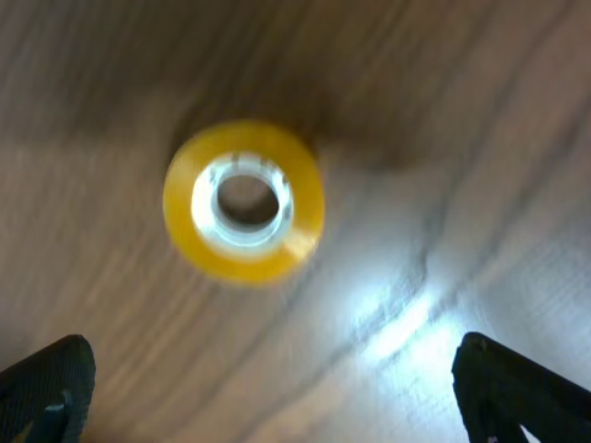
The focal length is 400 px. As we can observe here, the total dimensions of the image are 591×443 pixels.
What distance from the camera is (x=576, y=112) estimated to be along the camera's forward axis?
13.5 cm

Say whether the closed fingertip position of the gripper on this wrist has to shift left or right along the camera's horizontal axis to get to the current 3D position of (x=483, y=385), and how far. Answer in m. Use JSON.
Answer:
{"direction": "right", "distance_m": 0.046}

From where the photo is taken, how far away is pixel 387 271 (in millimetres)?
157

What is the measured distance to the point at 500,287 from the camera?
15.5cm

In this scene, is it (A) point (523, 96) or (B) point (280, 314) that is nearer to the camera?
(A) point (523, 96)

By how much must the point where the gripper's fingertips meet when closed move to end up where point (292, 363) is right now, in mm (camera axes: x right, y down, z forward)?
(5, 27, 78)

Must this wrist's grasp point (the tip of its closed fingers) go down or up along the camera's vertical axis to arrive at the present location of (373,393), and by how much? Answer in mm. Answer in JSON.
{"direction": "down", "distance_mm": 39}

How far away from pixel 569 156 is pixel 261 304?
0.123 meters

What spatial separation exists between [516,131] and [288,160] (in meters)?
0.077

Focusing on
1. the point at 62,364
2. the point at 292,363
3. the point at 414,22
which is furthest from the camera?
the point at 292,363

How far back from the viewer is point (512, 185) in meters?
0.144

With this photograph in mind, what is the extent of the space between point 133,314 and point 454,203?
14.0cm

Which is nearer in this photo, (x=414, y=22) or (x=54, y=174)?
(x=414, y=22)

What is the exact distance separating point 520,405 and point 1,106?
0.191 metres

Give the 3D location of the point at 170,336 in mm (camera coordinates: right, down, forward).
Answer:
(-56, 51, 174)

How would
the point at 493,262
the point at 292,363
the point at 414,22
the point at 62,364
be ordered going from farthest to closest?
the point at 292,363 → the point at 493,262 → the point at 414,22 → the point at 62,364

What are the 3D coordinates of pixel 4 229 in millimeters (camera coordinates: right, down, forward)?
(-127, 4, 165)

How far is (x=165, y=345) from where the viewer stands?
175mm

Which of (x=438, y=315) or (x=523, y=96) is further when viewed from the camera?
(x=438, y=315)

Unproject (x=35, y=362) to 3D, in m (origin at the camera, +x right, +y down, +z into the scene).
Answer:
(-0.050, 0.027, 0.073)

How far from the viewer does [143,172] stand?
0.153 metres

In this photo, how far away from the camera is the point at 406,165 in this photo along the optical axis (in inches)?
5.69

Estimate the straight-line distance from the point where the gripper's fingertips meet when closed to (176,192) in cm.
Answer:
6.8

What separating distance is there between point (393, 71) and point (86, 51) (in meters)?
0.110

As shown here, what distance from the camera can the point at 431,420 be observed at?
0.576 feet

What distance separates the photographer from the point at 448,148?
5.58 inches

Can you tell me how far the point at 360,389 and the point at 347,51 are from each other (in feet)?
0.445
